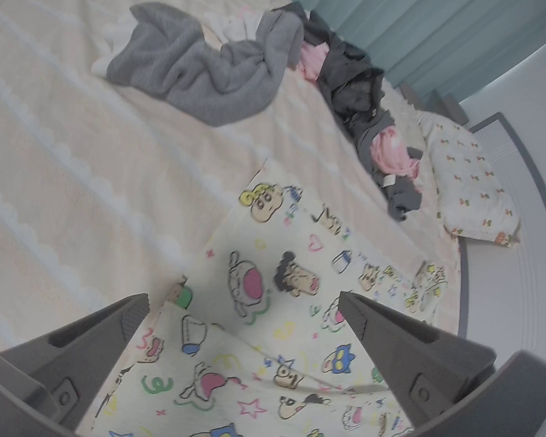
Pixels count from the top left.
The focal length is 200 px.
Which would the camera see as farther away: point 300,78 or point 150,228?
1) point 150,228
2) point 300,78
2
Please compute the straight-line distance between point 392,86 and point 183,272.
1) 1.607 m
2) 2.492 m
1
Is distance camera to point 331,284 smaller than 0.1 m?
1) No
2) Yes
1
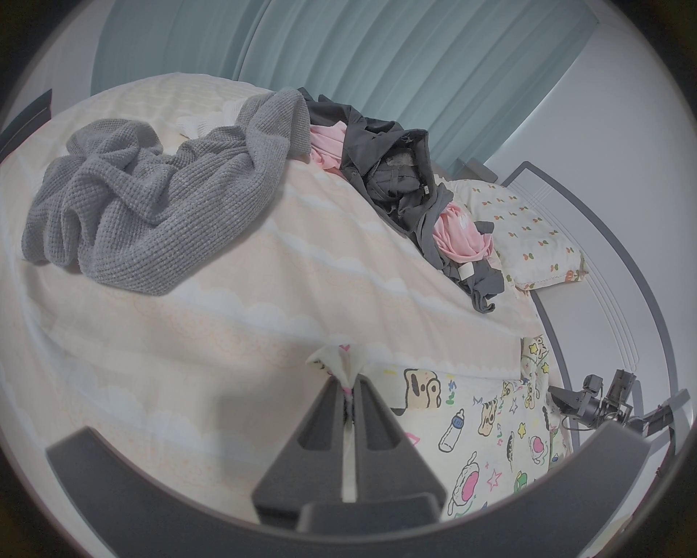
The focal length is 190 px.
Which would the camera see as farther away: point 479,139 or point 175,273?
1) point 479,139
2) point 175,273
1
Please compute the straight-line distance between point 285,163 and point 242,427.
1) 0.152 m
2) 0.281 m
2
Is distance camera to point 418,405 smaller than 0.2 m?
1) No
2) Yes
2
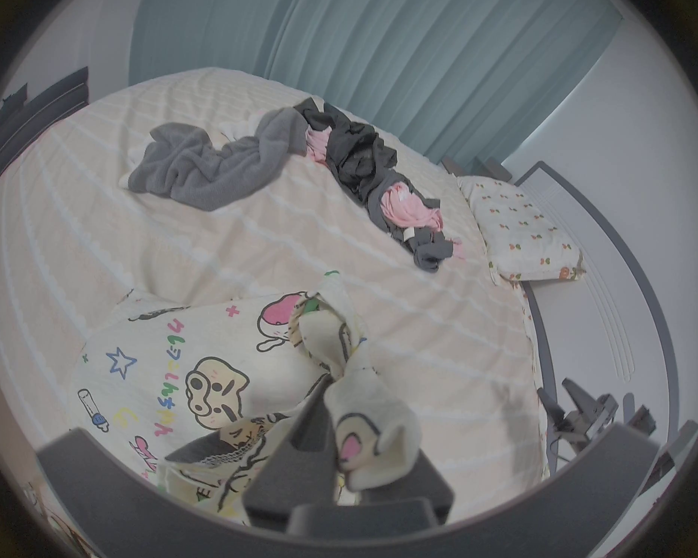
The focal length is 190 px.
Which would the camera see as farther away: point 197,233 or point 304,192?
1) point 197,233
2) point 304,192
2
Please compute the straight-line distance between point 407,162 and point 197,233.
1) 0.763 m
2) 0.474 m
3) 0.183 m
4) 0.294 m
1
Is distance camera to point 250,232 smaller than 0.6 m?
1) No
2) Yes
2
